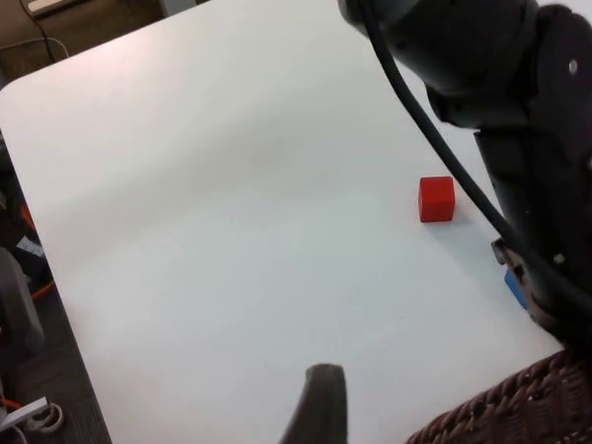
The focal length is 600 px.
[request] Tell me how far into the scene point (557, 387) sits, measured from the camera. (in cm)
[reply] 37.5 cm
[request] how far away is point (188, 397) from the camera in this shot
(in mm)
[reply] 472 mm
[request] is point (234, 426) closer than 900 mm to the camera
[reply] Yes
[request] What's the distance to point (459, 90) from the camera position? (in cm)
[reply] 28.2 cm
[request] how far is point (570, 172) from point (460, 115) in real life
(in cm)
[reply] 6.1 cm
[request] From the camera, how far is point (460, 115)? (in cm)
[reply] 30.8 cm
